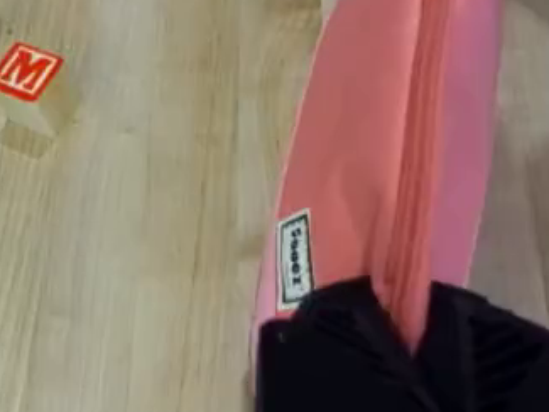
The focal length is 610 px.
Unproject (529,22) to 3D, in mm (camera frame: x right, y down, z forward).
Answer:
(137, -98, 346)

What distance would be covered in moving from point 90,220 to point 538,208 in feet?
0.697

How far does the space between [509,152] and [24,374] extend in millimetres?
250

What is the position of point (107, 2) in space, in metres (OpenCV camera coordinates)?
(-0.097, -0.117, 0.359)

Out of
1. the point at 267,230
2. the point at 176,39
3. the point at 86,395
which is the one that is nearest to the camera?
the point at 86,395

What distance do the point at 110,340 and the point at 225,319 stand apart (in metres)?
0.052

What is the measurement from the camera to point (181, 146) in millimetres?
314

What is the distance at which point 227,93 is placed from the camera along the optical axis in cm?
32.8

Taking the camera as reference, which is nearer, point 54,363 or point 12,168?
point 54,363

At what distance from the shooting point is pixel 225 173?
30.7cm

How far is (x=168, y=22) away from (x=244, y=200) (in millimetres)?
121

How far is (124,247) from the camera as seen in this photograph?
0.948ft

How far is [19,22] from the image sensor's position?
354 mm

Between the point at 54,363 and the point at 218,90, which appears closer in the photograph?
the point at 54,363

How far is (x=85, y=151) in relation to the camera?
0.314 metres

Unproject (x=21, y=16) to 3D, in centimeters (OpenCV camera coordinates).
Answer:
(-14.6, -10.9, 35.6)

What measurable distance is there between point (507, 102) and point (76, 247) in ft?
0.742

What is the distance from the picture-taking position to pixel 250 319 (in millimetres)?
272

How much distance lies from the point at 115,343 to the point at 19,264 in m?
0.064

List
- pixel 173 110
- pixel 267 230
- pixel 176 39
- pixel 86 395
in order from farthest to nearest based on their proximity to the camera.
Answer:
pixel 176 39
pixel 173 110
pixel 267 230
pixel 86 395

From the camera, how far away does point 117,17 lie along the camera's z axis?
0.354 metres

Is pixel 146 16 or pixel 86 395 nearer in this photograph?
pixel 86 395

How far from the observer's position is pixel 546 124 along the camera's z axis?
31.6cm
